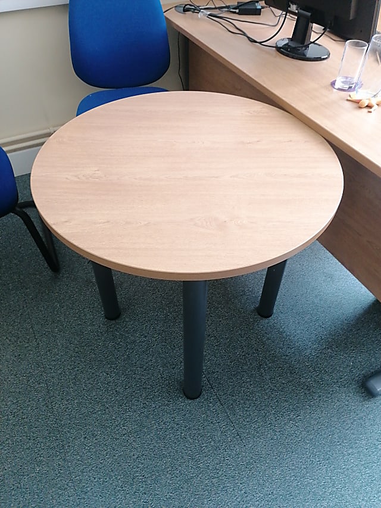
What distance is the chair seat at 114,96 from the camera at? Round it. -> 8 feet.
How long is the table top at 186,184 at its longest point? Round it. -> 3 feet.
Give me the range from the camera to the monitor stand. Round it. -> 8 feet.
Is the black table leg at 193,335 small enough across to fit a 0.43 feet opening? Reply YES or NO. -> YES.
